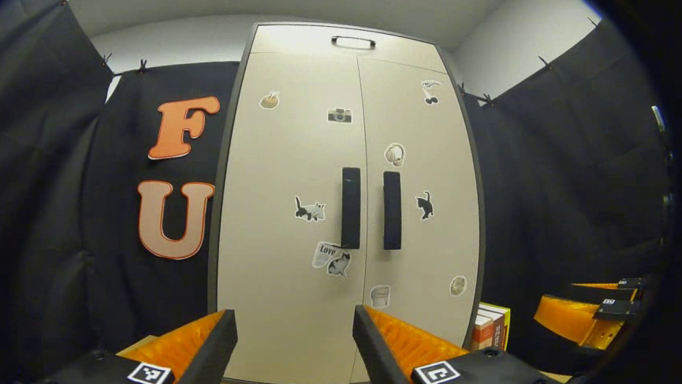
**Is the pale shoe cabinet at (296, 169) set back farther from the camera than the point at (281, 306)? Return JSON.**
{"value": true}

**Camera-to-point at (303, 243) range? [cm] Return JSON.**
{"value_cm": 41.2}

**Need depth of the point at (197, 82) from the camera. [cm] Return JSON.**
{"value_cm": 88.7}

